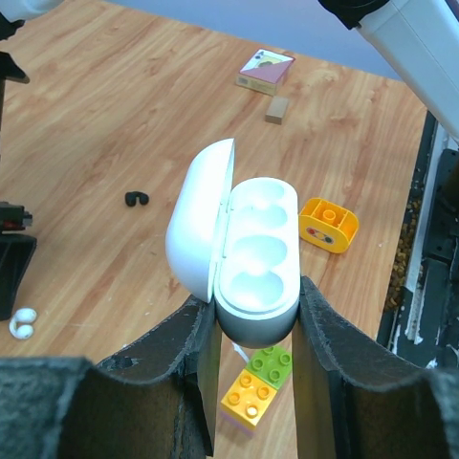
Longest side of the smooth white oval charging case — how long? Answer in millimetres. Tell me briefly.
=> Best guess, 63 millimeters.
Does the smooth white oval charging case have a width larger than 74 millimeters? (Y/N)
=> N
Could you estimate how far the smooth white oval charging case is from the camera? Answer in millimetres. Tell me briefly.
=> It's 121 millimeters away.
